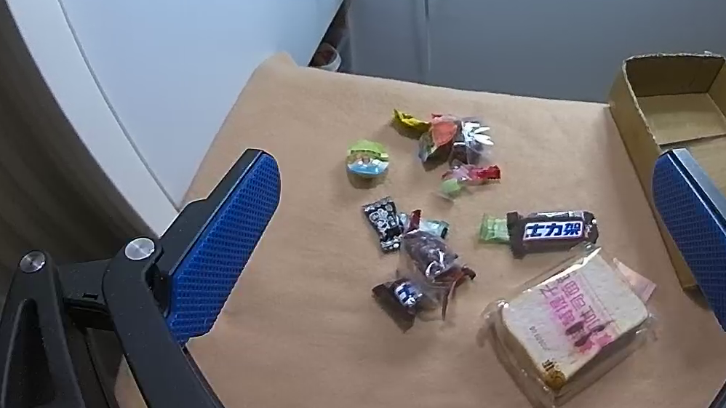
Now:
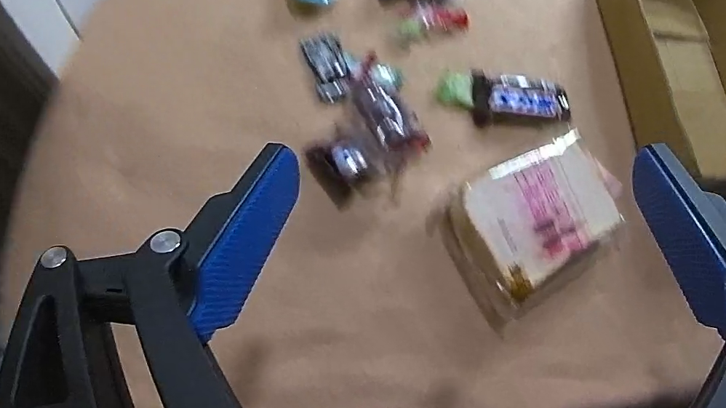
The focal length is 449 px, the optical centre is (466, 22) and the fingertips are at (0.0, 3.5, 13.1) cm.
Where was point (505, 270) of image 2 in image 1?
[540, 367]
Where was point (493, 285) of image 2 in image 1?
[535, 381]
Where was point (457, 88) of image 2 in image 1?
[495, 228]
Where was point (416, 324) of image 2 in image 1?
out of view
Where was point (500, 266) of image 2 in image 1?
[536, 364]
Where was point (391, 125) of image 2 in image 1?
[435, 263]
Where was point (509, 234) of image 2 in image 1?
[542, 338]
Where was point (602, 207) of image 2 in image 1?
[630, 307]
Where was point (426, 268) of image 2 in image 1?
[481, 373]
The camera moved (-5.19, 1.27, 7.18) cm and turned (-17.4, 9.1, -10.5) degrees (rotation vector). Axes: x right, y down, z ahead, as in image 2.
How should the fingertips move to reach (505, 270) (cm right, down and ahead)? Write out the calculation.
In image 1: (540, 367)
Lens distortion: noticeable, but triangulation still works here
Corrected for the turn = (540, 367) rotated by (17.4, -9.1, 10.5) degrees = (420, 187)
Shift in x = 420 - 505 = -85 px
Pixels from centre = 420 - 466 = -46 px
Depth = (focal length · move right - pixels from centre · move ahead) / shift = (449 · (-5.19) - (-46) · 7.18) / (-85) = (-2330.31 - (-330.28)) / (-85) = -2000.03 / (-85) = 23.5 cm
Right of the camera ≈ 2.3 cm
Down from the camera ≈ 14.6 cm
From the fingertips = (right, down, depth) - fingertips = (2.3, 14.6, 23.5) - (0.0, 3.5, 13.1) = (2.3, 11.1, 10.4) cm
Between the fingers? no
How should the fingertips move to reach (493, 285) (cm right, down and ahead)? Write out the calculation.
In image 1: (535, 381)
Lens distortion: too large to triangulate
Depth ≈ 23.5 cm
Right of the camera ≈ 1.6 cm
Down from the camera ≈ 15.7 cm
From the fingertips = (right, down, depth) - fingertips = (1.6, 15.7, 23.5) - (0.0, 3.5, 13.1) = (1.6, 12.2, 10.4) cm
Between the fingers? no
